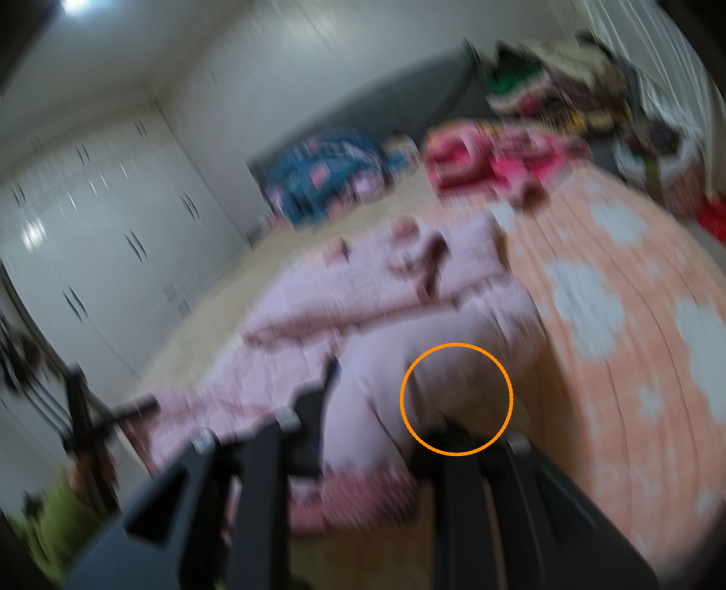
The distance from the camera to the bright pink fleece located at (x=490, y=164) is 0.6 meters.
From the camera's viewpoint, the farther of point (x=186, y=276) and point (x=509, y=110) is point (x=186, y=276).
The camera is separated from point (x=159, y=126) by 2.0 meters.
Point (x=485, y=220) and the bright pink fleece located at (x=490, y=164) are 0.3 meters apart.
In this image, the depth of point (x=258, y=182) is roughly 2.3 meters.
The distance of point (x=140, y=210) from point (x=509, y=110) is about 3.0 meters.
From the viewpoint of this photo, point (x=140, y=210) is 1.9 meters away.
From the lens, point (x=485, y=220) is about 0.4 meters away.
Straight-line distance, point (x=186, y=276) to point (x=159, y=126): 1.9 meters.
